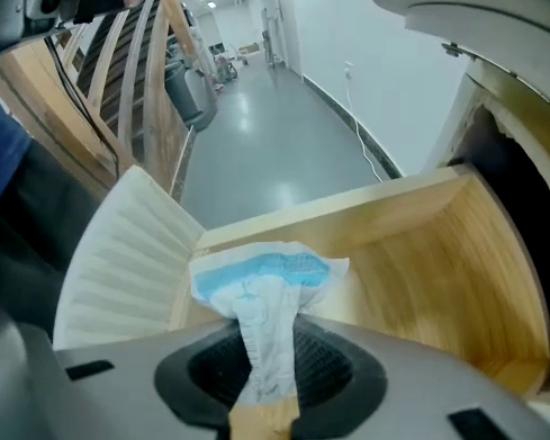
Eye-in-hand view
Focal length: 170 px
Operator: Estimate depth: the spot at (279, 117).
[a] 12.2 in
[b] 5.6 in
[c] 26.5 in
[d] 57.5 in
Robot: d
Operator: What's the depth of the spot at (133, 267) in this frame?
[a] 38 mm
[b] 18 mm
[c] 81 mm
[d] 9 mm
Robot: c
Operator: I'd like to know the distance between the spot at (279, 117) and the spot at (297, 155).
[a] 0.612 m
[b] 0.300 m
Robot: a
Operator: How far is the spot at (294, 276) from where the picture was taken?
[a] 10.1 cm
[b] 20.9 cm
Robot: a
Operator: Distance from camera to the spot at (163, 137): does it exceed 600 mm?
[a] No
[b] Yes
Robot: b
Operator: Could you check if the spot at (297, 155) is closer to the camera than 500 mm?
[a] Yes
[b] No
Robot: b
